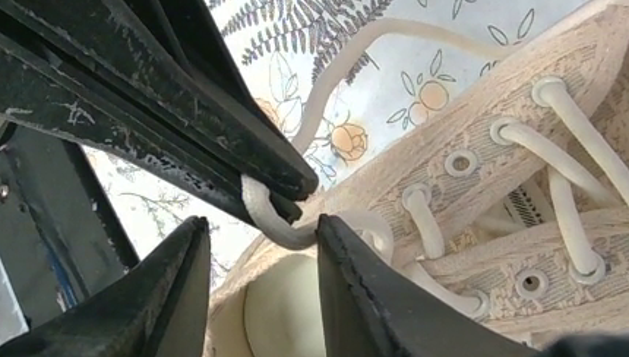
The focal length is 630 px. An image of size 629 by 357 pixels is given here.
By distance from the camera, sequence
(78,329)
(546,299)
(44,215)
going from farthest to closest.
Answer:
1. (44,215)
2. (546,299)
3. (78,329)

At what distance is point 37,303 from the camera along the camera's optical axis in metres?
0.435

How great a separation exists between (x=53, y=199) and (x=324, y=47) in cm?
24.0

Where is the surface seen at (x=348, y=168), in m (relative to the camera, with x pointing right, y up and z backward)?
(0.015, 0.004, -0.282)

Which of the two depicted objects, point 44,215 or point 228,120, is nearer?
point 228,120

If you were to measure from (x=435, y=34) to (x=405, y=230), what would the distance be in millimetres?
105

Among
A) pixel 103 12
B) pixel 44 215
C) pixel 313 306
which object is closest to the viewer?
pixel 103 12

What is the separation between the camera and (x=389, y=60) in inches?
10.54

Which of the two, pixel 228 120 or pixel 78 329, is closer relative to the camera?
pixel 78 329

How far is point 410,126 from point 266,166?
13.8 cm

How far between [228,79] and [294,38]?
0.486 feet

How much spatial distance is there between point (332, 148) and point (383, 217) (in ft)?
0.342

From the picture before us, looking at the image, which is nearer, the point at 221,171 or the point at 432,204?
the point at 221,171

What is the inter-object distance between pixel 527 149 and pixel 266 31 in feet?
0.545

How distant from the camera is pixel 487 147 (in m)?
0.182

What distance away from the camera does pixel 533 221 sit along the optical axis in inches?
6.96

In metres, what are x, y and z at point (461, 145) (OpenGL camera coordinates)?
(0.042, 0.010, -0.185)

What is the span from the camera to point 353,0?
0.908 ft

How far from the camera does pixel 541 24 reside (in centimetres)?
23.0

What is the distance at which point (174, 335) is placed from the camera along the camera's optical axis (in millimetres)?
87

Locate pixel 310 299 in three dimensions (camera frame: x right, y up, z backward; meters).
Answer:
(-0.002, -0.046, -0.246)

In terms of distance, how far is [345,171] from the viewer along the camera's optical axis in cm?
28.3

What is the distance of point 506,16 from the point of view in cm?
23.8
